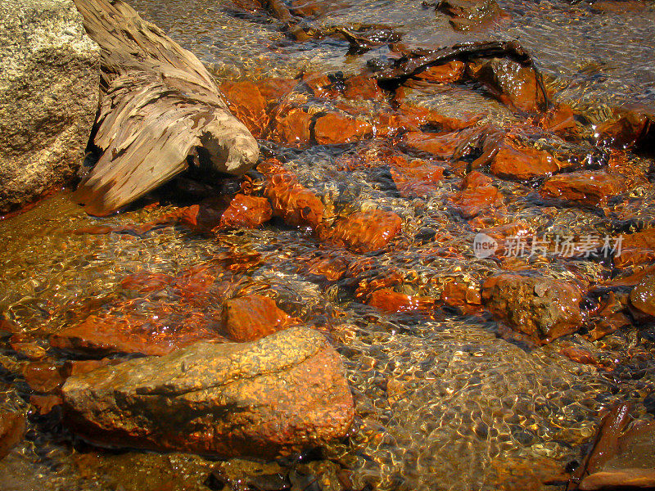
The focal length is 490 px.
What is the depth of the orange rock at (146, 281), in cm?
313.5
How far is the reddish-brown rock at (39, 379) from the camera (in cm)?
249.4
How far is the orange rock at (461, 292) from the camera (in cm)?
310.5
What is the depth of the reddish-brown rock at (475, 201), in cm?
389.1
